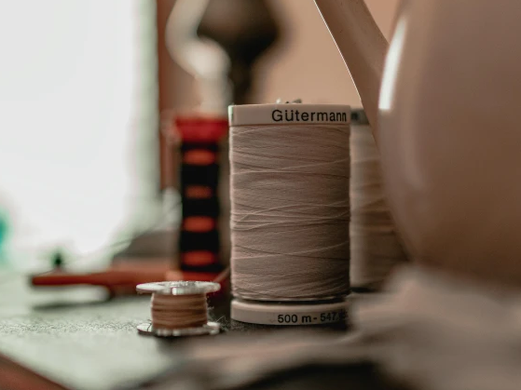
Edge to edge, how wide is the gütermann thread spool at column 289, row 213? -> ~0.031 m.
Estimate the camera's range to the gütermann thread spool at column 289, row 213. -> ~0.316 m.
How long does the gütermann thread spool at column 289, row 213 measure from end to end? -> ~0.059 m.
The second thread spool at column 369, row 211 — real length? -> ~0.054 m.
